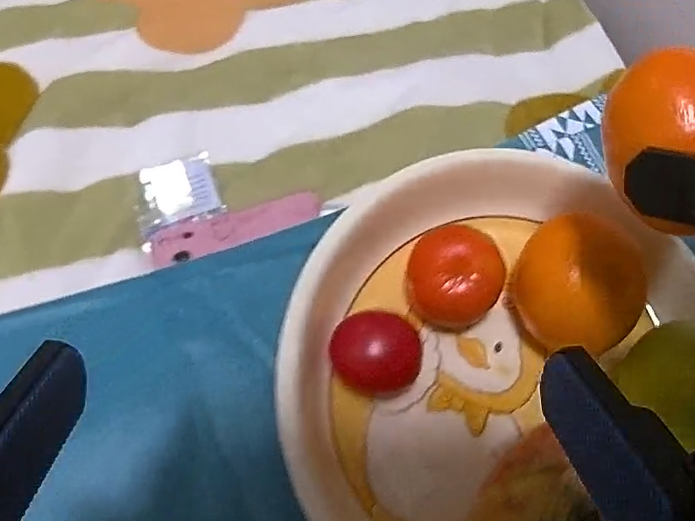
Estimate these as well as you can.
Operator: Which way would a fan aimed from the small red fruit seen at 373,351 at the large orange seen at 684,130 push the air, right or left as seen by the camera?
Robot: Right
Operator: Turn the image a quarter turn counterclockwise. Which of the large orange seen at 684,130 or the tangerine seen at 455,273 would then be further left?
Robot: The large orange
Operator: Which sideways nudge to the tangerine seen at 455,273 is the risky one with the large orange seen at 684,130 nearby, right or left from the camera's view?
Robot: Right
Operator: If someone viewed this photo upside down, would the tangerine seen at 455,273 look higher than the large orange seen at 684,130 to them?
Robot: Yes
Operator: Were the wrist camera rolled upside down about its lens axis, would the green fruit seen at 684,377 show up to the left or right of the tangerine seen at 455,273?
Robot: Left
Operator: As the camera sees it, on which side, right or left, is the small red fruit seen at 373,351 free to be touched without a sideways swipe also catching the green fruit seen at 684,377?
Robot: Left
